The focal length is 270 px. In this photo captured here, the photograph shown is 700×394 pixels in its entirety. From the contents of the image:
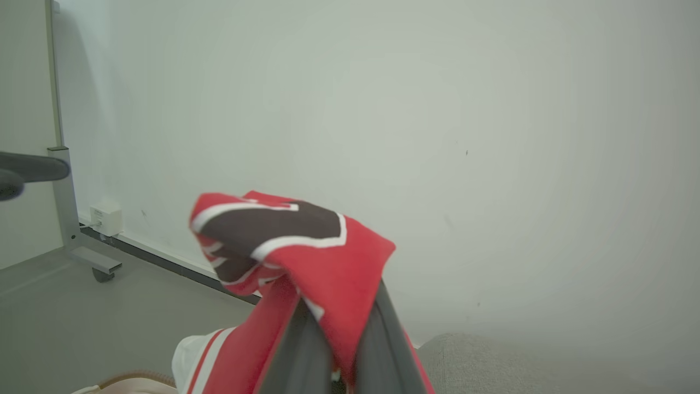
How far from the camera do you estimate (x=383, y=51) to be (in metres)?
0.539

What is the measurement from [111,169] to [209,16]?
1.954 ft

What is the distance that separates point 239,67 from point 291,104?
154mm

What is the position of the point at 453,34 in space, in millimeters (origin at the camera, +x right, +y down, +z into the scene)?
(197, -347, 497)

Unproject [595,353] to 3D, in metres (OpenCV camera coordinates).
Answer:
(0.596, 0.329, 0.610)

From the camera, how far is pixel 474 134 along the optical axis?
54.3 centimetres

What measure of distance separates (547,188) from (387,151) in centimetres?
33.8

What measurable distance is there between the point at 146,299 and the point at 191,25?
2.473ft

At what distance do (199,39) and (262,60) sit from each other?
0.585 ft

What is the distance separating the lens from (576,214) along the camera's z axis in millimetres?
536

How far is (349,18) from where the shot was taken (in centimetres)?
53.4

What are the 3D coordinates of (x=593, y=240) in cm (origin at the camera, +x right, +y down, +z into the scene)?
(51.3, 4.8, 54.2)

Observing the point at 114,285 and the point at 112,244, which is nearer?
the point at 114,285

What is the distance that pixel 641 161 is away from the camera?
0.476 metres

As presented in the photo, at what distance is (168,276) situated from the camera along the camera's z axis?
0.878 metres

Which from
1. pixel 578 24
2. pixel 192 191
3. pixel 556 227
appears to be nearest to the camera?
pixel 578 24

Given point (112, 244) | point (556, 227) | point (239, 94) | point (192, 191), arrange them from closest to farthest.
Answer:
1. point (556, 227)
2. point (239, 94)
3. point (192, 191)
4. point (112, 244)

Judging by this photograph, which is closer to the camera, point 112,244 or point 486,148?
point 486,148

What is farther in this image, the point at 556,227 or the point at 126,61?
the point at 126,61

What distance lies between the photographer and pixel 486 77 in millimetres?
506

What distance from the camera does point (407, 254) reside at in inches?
26.13

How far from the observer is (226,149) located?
70.8 cm

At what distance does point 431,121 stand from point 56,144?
0.962 metres
